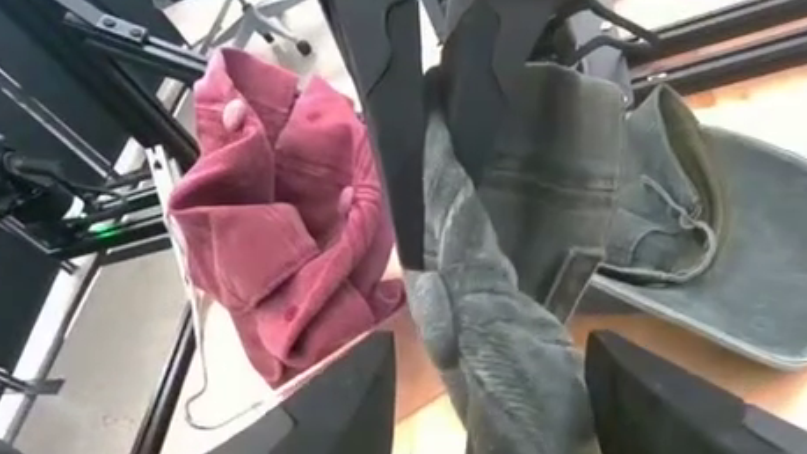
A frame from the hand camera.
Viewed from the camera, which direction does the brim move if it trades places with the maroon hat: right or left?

left

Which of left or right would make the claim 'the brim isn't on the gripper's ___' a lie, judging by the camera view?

right

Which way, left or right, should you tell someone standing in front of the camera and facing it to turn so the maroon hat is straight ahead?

right

